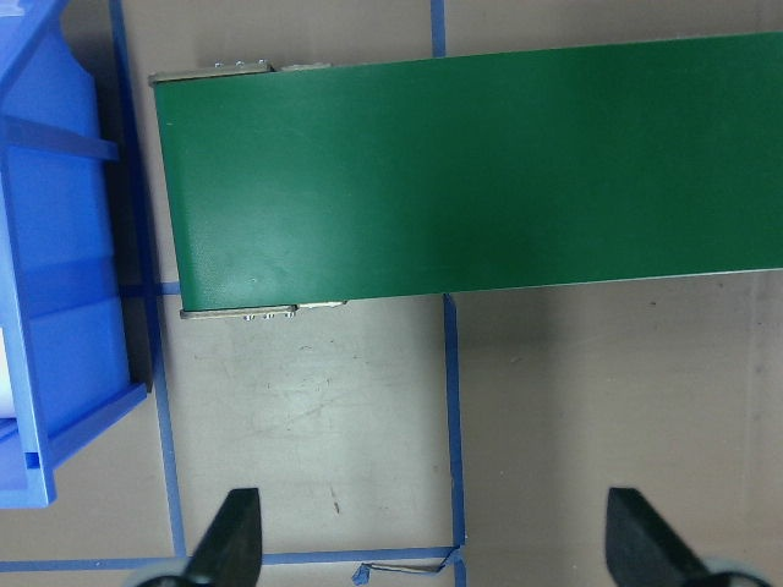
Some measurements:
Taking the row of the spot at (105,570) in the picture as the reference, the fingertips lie above it.
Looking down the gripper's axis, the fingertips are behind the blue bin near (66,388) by 8.3 inches.
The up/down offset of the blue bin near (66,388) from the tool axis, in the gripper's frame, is 1.1 inches down.
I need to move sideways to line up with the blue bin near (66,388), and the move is 9.1 inches left.
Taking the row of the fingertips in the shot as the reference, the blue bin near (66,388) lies above it.
